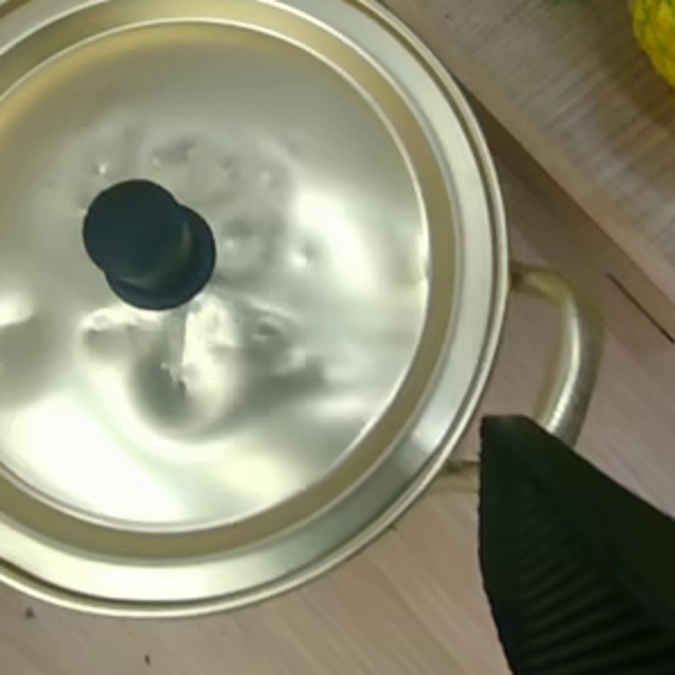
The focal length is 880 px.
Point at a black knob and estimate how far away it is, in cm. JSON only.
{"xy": [150, 243], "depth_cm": 19.5}
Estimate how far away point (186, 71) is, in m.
0.24
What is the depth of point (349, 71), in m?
0.23
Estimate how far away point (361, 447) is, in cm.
21.2
